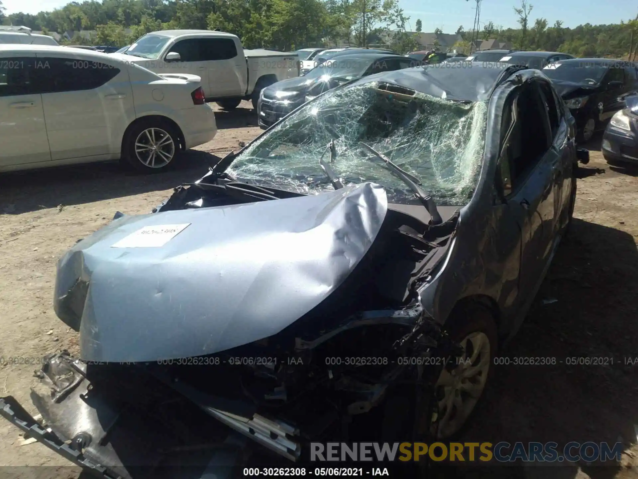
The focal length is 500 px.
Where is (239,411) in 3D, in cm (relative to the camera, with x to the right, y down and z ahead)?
(-30, 64, 186)

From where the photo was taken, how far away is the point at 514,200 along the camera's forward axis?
2.76 m

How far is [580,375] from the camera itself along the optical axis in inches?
121

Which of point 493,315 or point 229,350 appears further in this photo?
point 493,315

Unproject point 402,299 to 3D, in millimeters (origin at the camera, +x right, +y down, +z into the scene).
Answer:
(349, 251, 2072)

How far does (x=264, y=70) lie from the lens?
1252 cm

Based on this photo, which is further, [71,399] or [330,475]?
[71,399]

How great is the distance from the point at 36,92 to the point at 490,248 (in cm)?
613

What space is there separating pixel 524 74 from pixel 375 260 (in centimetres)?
219

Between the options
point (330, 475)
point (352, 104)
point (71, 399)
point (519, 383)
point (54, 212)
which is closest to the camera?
point (330, 475)

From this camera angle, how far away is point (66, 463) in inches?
99.9

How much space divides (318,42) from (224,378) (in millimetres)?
28236

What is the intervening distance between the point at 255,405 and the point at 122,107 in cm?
601

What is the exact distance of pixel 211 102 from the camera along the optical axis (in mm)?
13180

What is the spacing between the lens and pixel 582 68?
10328mm

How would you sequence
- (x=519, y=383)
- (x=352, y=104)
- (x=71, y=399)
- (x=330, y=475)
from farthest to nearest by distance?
(x=352, y=104)
(x=519, y=383)
(x=71, y=399)
(x=330, y=475)

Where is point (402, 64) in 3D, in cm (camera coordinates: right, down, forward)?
(186, -388, 1101)

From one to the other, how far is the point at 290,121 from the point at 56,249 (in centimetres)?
273

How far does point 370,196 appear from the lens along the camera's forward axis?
2318mm

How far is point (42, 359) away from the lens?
3.17 meters

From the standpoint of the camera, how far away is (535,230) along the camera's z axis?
2994mm

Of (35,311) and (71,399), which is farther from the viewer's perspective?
(35,311)

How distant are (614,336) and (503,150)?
5.54 feet
